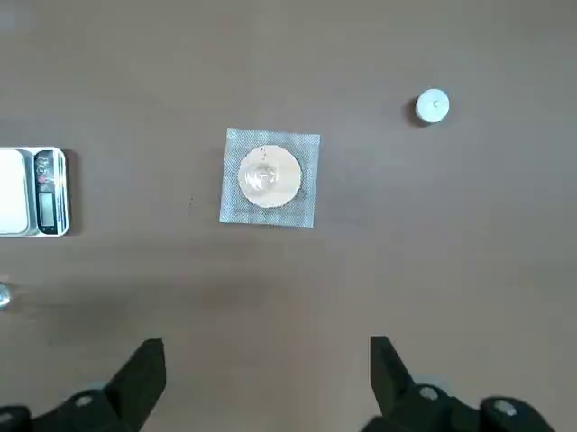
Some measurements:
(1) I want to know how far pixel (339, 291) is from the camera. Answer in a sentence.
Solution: The estimated depth of pixel (339, 291) from the camera is 606 mm.
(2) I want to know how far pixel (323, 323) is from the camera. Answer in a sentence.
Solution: The estimated depth of pixel (323, 323) from the camera is 610 mm.
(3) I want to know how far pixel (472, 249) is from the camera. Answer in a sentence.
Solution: The estimated depth of pixel (472, 249) from the camera is 600 mm.
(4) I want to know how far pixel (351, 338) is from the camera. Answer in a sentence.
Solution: The estimated depth of pixel (351, 338) from the camera is 612 mm.
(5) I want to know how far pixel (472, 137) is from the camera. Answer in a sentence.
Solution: The estimated depth of pixel (472, 137) from the camera is 586 mm.
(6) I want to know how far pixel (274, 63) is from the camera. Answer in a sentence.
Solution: The estimated depth of pixel (274, 63) from the camera is 579 mm.
